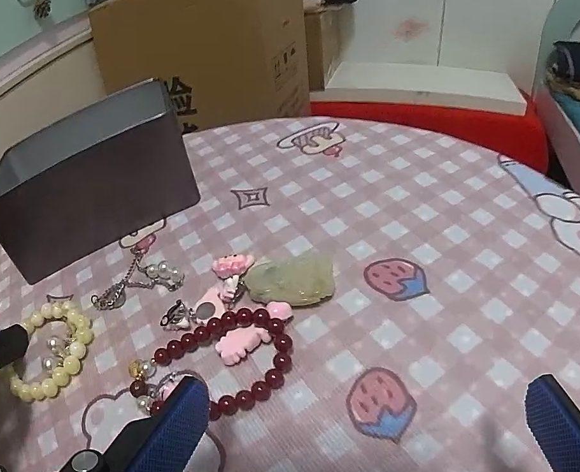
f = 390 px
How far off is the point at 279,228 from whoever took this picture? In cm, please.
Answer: 23.0 cm
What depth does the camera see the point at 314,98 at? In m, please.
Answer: 1.206 m
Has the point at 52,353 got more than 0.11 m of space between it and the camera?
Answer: yes
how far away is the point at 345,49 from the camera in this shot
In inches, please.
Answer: 54.0 in
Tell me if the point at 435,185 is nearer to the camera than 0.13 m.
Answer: no
